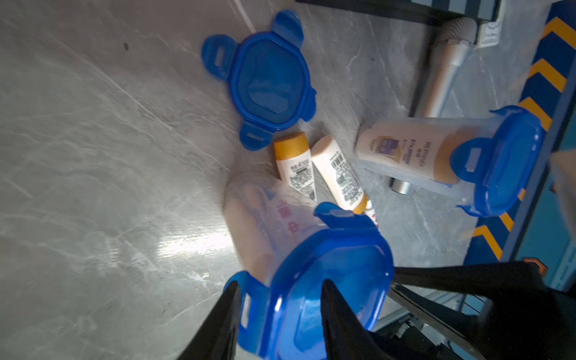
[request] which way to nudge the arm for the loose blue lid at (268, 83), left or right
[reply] left
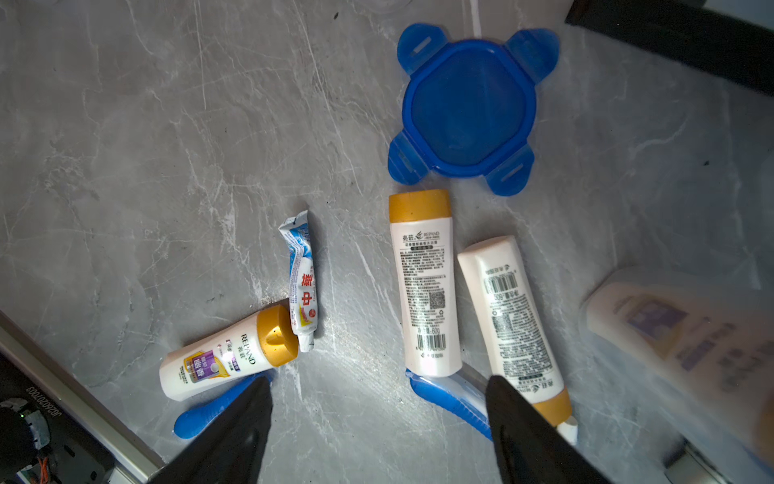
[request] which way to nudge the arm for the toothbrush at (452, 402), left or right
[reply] right
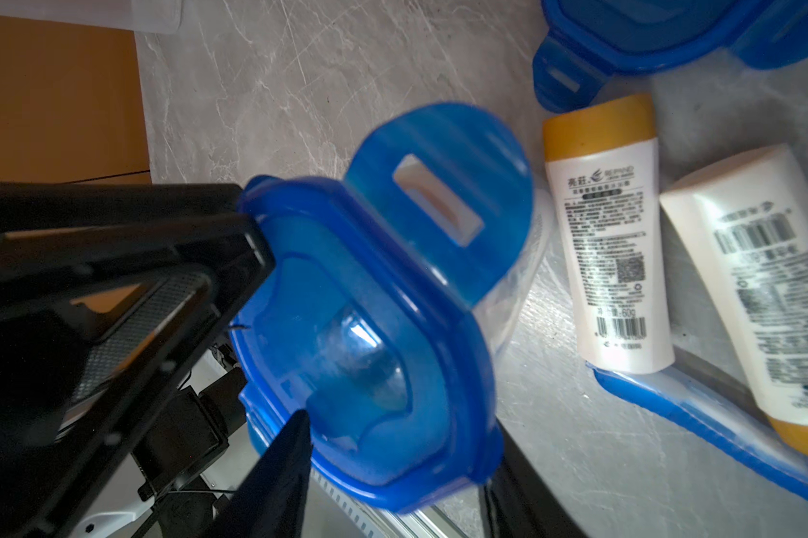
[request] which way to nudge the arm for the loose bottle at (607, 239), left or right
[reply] right
